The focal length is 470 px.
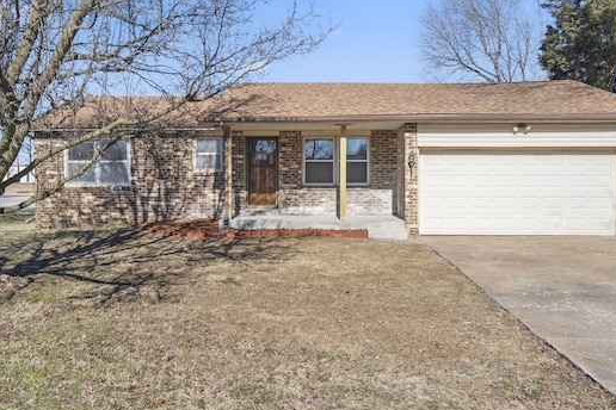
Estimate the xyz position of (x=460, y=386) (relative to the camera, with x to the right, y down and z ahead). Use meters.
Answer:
(1.12, 1.33, 3.42)

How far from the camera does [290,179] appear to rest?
13.2 metres

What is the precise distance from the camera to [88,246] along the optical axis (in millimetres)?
9807

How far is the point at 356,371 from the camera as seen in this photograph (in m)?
3.71

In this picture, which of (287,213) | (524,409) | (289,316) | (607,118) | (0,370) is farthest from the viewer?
(287,213)

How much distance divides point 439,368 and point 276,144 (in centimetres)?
1021

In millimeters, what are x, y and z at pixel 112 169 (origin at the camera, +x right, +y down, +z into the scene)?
(-5551, -1011, 13481)

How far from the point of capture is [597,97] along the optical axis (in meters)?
12.0

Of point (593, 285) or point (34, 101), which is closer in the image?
point (34, 101)

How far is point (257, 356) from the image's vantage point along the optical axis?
13.1 ft

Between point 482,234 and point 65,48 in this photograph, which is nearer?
point 65,48

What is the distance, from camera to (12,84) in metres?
5.16

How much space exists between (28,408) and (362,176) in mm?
10765

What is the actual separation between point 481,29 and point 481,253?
20.2 m

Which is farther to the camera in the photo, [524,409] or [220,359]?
[220,359]

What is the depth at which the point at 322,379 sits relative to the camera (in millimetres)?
3558

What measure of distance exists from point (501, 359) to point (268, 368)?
76.8 inches

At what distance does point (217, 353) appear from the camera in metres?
4.07

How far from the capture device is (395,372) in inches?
145

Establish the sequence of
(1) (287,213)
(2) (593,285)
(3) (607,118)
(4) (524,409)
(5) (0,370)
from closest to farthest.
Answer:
(4) (524,409) < (5) (0,370) < (2) (593,285) < (3) (607,118) < (1) (287,213)

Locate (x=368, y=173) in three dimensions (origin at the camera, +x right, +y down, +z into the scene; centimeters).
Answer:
(170, -90, 1309)

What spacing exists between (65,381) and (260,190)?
1015 centimetres

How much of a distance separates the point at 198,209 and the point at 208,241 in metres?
3.20
